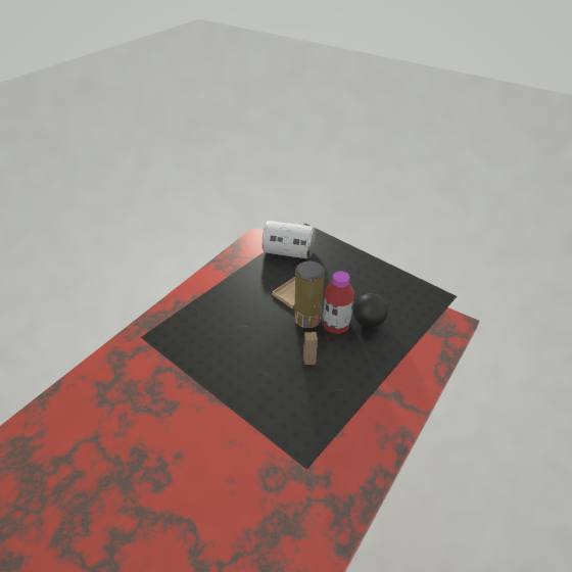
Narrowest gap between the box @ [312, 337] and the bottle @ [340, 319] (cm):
6.9 centimetres
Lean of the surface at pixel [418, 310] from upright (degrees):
90°
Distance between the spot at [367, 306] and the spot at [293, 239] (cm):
25.0 centimetres
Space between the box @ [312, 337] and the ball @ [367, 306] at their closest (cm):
10.8 centimetres
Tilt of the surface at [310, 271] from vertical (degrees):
89°
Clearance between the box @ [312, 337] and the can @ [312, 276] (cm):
6.6 centimetres
